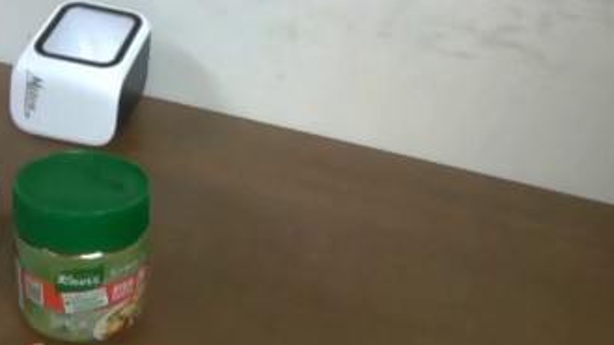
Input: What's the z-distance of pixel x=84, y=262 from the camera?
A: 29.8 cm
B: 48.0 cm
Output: A
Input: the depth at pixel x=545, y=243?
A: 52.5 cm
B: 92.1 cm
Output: A
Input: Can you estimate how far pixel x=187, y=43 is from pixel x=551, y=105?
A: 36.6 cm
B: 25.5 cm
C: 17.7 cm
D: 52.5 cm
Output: A
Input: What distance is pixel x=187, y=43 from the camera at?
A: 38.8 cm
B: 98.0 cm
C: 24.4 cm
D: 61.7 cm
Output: D
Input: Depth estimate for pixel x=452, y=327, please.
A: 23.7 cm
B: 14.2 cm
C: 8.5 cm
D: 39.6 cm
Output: D
